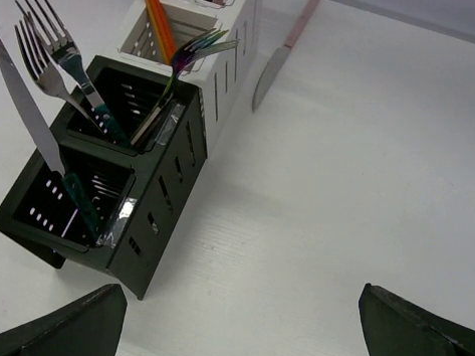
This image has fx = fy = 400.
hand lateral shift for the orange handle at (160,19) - left by 0.083 m
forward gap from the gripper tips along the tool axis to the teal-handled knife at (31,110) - 0.202 m
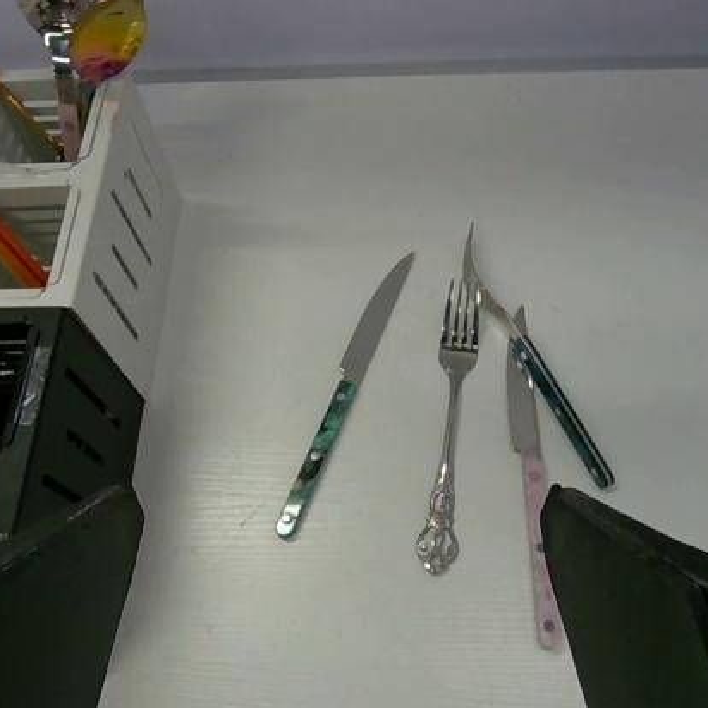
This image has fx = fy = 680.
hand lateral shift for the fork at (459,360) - right by 0.084 m
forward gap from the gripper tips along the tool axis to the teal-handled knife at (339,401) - 0.224 m
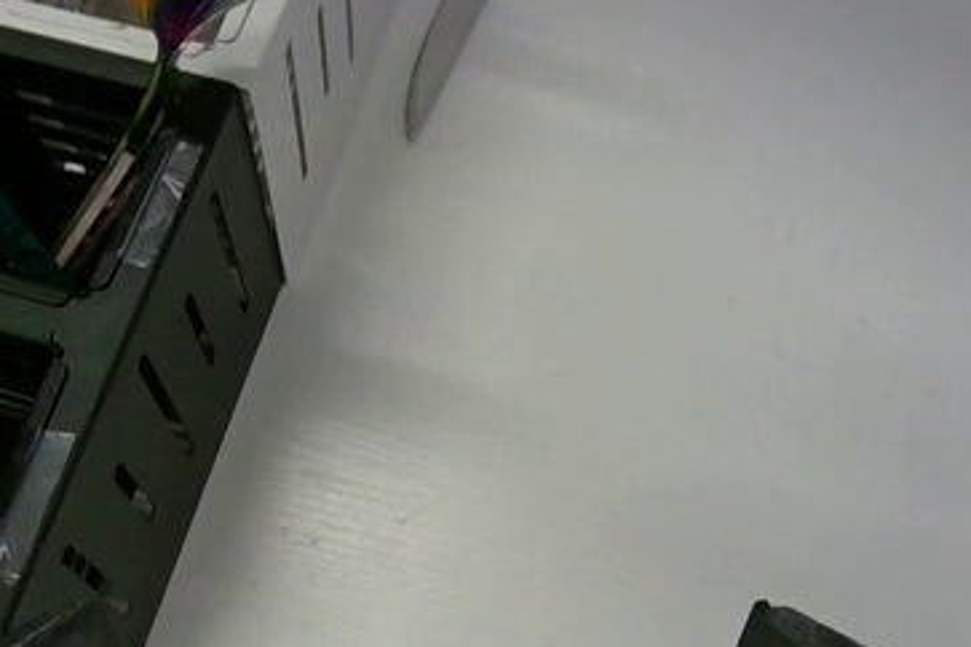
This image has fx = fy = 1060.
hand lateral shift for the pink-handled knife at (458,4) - right by 0.016 m
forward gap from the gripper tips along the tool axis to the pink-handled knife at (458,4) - 0.419 m
